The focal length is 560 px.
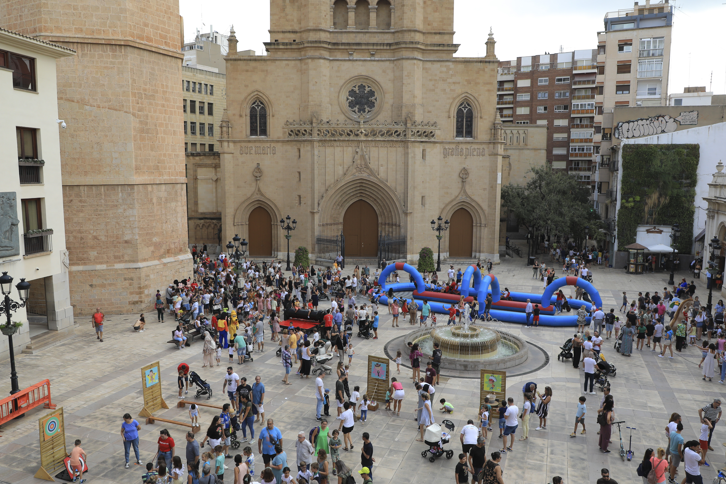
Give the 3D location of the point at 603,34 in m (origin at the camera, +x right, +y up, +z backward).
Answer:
(23.84, 20.59, -56.10)

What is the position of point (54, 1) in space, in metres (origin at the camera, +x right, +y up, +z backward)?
(-12.57, 9.78, -22.83)

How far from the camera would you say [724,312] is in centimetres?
2218

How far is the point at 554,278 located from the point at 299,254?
15.1 metres

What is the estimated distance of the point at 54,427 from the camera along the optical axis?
11613mm

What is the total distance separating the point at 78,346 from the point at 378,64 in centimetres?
2657

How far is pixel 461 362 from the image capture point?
17.9m

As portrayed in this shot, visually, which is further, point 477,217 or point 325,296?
point 477,217

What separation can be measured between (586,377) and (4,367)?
1801cm

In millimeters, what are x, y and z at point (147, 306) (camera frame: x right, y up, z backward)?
(-9760, -2940, -25248)

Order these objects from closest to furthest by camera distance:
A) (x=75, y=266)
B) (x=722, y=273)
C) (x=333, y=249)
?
(x=75, y=266) → (x=722, y=273) → (x=333, y=249)

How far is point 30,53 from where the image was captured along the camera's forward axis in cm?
1952

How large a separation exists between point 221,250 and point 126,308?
16482 mm

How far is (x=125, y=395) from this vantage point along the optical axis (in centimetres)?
1578

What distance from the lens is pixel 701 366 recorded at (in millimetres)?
18652

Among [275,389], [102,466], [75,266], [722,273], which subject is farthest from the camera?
[722,273]

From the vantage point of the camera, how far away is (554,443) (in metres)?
13.2

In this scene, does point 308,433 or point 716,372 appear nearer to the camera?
point 308,433

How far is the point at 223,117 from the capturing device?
37466mm

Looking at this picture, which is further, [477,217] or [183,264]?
[477,217]

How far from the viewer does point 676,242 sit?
3526cm

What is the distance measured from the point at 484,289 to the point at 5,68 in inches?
780

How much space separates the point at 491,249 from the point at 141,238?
23733mm
